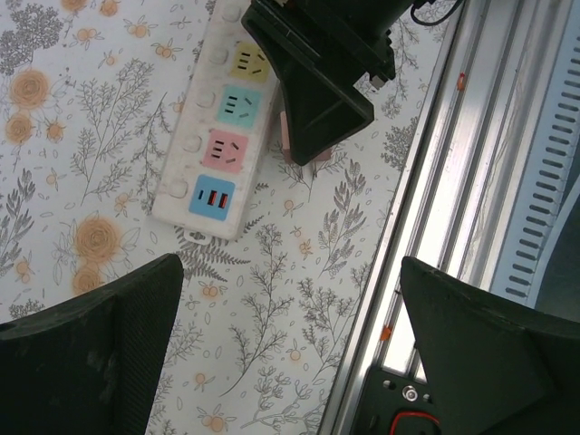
| the power strip @ x=218, y=127 distance to camera | 31.1 cm. |
| depth to point x=352, y=318 | 31.9 cm. |
| camera range to point x=51, y=73 | 35.9 cm. |
| 3D dist point x=304, y=296 to the power strip @ x=218, y=127 | 16.9 cm. |
| camera depth of point x=248, y=349 | 32.2 cm. |
